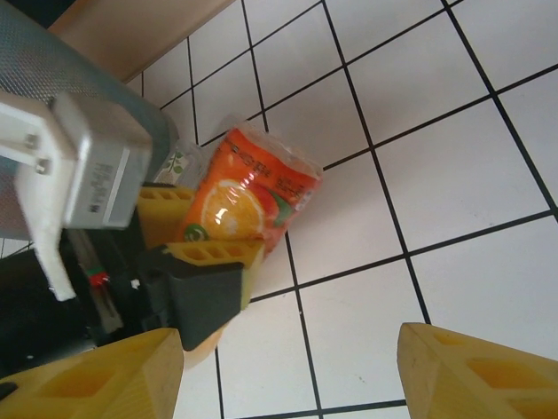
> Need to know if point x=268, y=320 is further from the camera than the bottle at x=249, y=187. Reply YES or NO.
YES
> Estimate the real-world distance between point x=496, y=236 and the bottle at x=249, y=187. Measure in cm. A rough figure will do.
~18 centimeters
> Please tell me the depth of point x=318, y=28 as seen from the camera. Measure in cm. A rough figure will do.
~38 centimeters
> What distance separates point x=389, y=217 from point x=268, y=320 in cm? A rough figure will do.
~14 centimeters
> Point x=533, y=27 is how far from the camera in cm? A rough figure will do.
~27 centimeters
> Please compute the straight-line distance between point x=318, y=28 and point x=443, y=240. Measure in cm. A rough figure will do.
~26 centimeters
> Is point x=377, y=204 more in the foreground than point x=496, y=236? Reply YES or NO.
NO
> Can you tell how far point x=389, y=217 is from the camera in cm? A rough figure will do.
~29 centimeters
